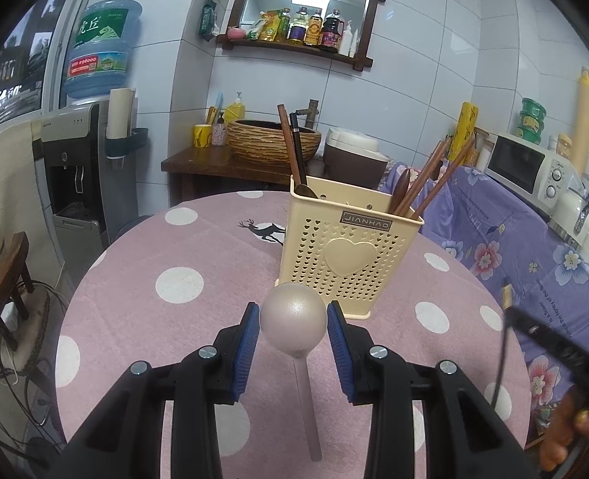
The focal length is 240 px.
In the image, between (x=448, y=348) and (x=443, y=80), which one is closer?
(x=448, y=348)

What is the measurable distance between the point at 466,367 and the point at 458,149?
3.762 ft

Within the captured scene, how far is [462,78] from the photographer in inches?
35.41

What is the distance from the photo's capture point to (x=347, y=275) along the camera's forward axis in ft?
0.847

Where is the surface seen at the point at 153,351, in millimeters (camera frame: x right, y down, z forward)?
(-151, 118, 199)

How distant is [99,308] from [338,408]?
305 mm

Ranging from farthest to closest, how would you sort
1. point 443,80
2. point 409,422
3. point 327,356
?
1. point 443,80
2. point 327,356
3. point 409,422

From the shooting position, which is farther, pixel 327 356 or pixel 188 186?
pixel 188 186

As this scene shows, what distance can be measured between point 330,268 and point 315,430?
0.581ft

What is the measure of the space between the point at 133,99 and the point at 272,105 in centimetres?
70.9

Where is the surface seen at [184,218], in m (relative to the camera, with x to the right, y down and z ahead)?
(-0.218, -0.043, 0.433)

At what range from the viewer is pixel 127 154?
0.599 metres

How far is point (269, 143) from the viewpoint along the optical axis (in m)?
0.766

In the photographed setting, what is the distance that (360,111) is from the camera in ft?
3.535

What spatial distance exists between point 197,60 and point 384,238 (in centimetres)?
106.5

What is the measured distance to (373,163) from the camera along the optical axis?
0.747 metres

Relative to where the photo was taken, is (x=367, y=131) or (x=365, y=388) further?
(x=367, y=131)

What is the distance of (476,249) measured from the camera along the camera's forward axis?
0.737m

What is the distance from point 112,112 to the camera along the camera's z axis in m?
0.488

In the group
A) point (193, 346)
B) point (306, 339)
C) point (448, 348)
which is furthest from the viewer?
point (448, 348)

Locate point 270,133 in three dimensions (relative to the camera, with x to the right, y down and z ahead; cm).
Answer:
(-8.2, -36.0, 74.4)

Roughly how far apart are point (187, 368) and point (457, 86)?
1.644 m

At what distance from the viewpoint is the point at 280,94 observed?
1030 mm
